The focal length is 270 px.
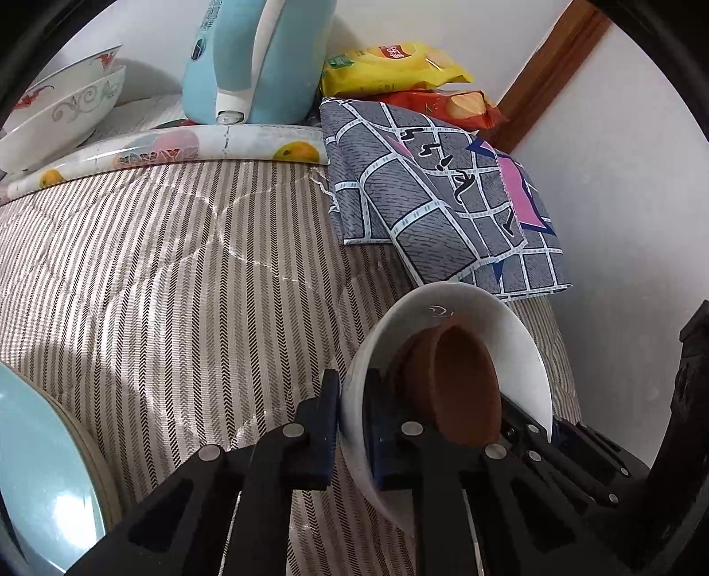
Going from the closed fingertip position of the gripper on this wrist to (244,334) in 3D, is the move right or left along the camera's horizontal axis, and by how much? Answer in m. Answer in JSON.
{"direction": "left", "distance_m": 0.057}

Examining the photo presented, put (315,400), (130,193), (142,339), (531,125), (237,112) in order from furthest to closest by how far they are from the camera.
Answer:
(531,125) > (237,112) > (130,193) > (142,339) > (315,400)

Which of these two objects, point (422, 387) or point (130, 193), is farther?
point (130, 193)

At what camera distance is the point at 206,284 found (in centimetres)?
14.3

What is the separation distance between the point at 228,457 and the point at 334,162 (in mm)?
190

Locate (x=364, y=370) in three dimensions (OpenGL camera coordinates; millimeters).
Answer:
(5, -22, -93)

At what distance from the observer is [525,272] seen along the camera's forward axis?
9.20 inches

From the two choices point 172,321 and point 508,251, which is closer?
point 172,321

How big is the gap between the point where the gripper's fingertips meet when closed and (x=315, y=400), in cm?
3.7

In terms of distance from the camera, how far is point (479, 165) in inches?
8.43

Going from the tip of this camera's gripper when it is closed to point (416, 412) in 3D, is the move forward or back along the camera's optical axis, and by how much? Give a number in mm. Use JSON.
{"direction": "back", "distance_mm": 35}

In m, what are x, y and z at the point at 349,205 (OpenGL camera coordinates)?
(-0.001, 0.070, -0.176)

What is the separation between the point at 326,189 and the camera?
0.694 ft

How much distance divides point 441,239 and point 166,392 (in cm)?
16.6

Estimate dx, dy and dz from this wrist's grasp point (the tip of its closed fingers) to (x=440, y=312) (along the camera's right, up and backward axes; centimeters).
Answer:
(4.5, 3.3, 0.0)

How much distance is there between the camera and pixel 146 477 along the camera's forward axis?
3.39 inches

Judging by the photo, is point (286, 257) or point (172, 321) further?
point (286, 257)

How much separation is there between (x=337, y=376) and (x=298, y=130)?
0.195 meters

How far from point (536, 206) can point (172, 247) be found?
35.6 cm

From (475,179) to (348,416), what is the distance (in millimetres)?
235

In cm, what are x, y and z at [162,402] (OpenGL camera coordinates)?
(-9.4, -4.7, -10.7)

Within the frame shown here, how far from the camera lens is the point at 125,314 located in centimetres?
11.6

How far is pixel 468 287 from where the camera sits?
125 mm

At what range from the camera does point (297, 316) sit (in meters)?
0.155

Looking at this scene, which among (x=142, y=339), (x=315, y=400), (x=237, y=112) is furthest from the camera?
(x=237, y=112)

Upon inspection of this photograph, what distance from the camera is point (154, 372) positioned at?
112 millimetres
